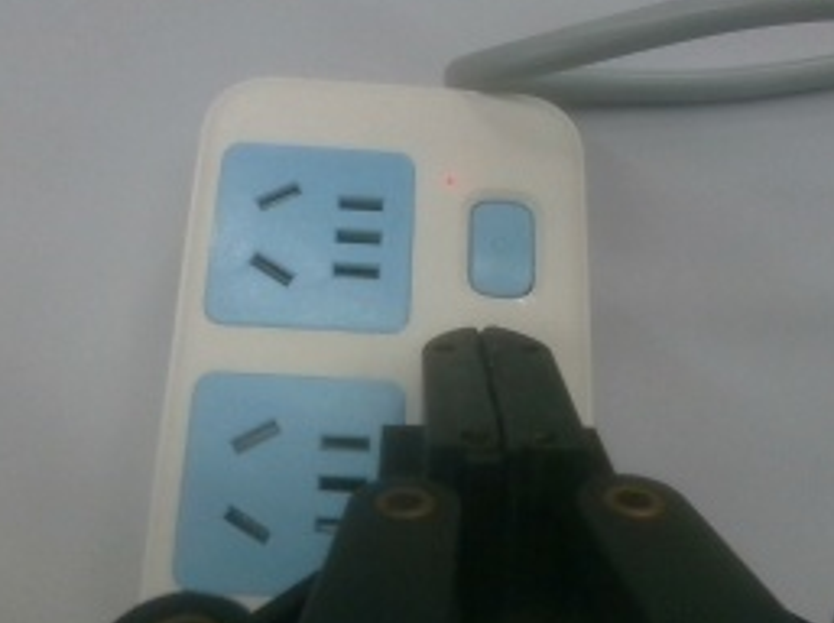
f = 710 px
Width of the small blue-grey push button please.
approx. 0.5 inches
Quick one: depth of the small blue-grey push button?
approx. 4.9 inches
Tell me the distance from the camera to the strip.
approx. 4.8 inches
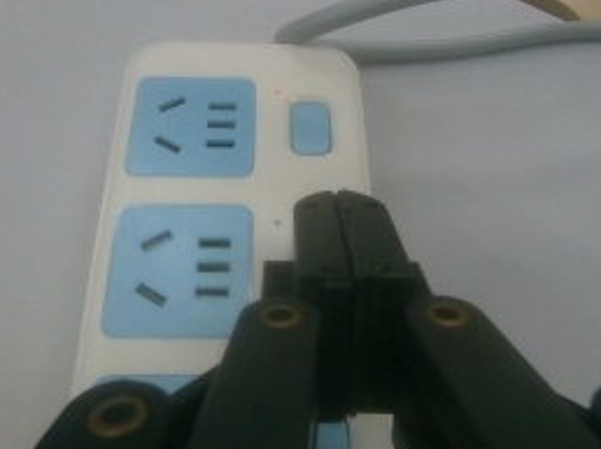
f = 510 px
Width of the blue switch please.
approx. 0.4 inches
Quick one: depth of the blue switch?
approx. 5.7 inches
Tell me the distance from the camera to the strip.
approx. 5.4 inches
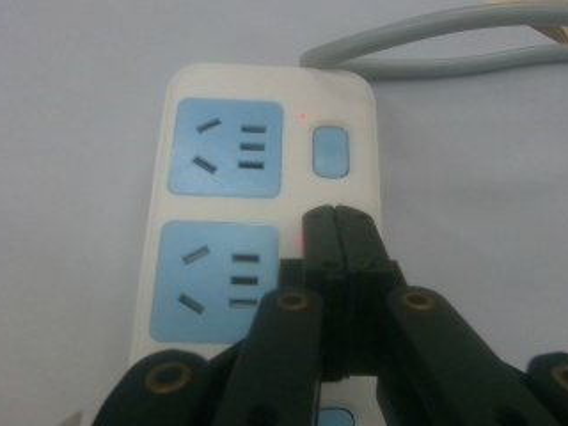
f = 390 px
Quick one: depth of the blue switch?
approx. 4.9 inches
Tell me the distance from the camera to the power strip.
approx. 4.6 inches
